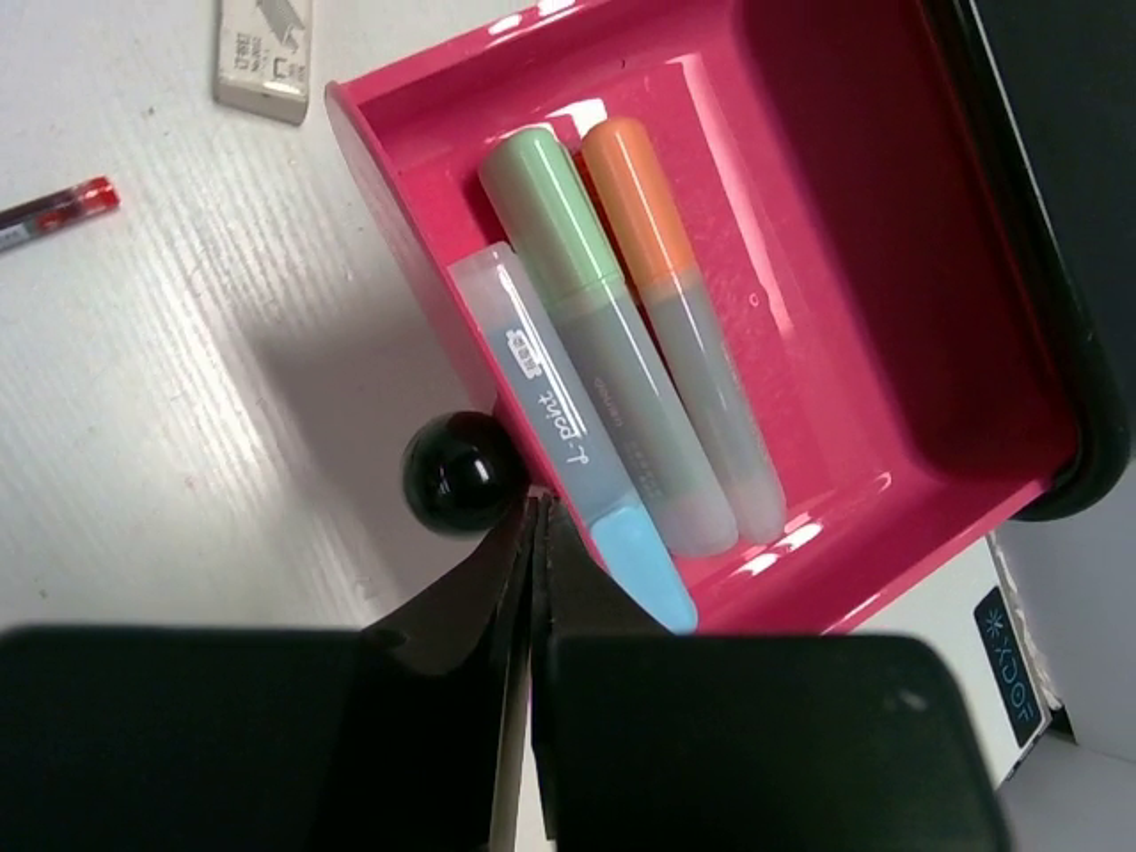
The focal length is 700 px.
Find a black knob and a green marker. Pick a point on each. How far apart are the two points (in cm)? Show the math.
Black knob: at (464, 469), depth ≈ 15.5 cm
Green marker: at (529, 178), depth ≈ 16.4 cm
Gap in the image plane ≈ 7.0 cm
Depth gap = 16.4 − 15.5 = 0.9 cm
Distance = √(gap in the image plane² + depth gap²) = √(7.0² + 0.9²) = 7.1 cm
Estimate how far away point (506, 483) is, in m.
0.157
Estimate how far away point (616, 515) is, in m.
0.168
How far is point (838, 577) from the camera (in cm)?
19.0
